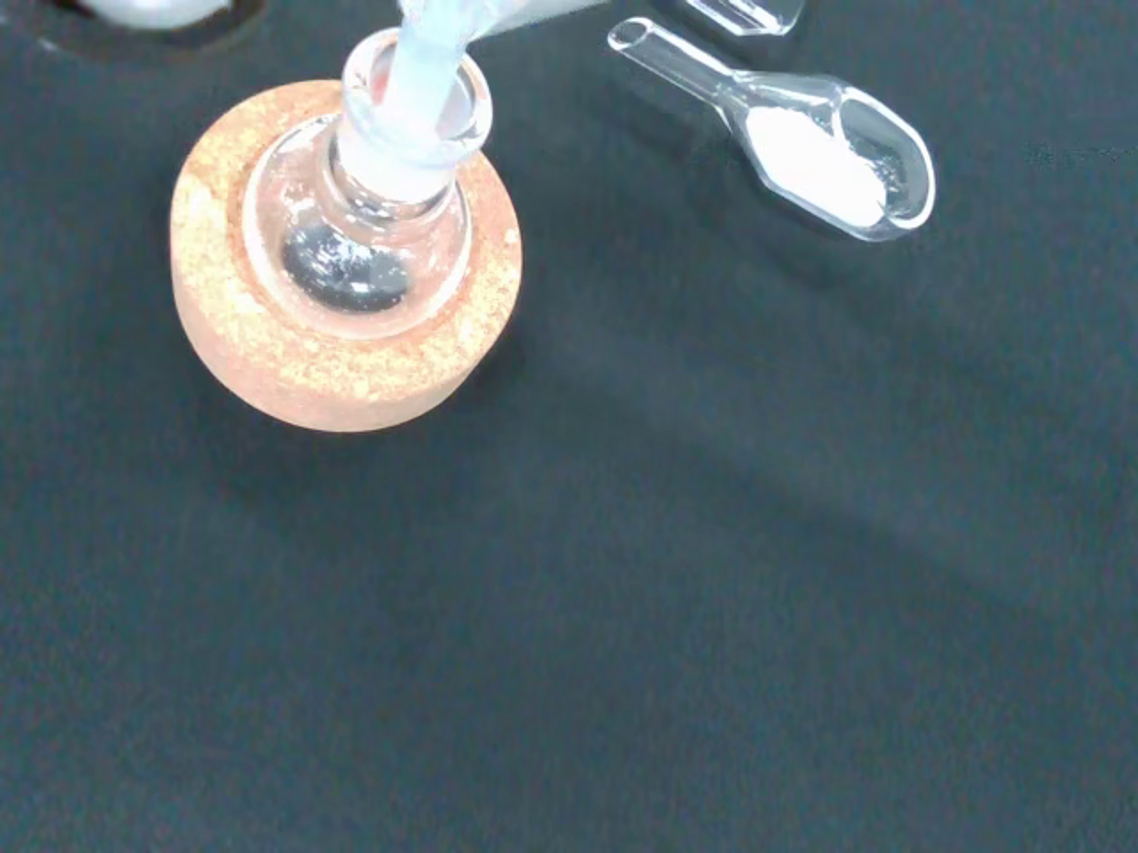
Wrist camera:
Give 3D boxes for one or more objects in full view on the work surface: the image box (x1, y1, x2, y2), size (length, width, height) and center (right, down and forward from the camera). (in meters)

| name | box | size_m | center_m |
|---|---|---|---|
| clear glass piece | [242, 30, 491, 339] | [0.048, 0.035, 0.089] | [-0.045, -0.042, 0.231] |
| glass weighing funnel | [608, 18, 935, 242] | [0.105, 0.031, 0.022] | [0.060, -0.087, 0.317] |

